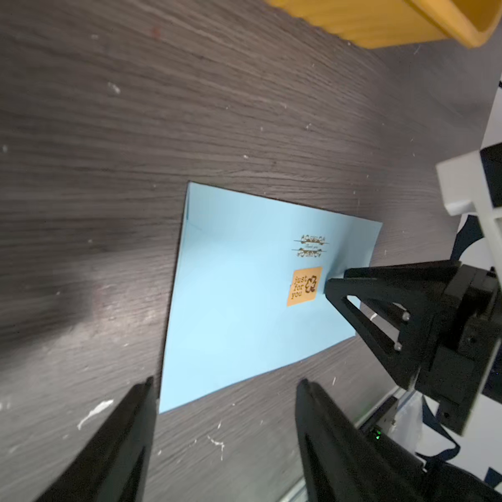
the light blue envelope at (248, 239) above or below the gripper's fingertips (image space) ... above
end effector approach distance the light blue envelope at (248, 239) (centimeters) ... 8.2
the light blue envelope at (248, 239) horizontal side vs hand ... right
